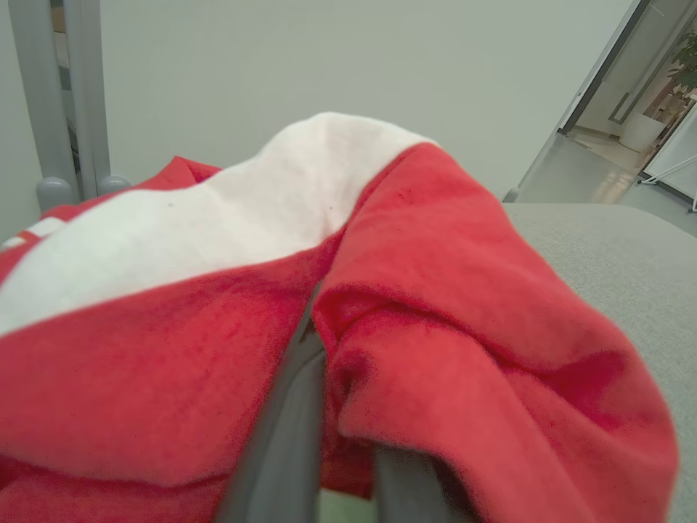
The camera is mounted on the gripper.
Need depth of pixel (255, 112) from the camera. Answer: 519 millimeters
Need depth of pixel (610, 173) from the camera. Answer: 3084 millimeters
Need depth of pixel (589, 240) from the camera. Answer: 458 millimeters
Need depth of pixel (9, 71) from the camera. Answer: 352 millimeters
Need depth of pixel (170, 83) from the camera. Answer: 441 millimeters
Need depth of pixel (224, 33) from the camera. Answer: 435 millimeters
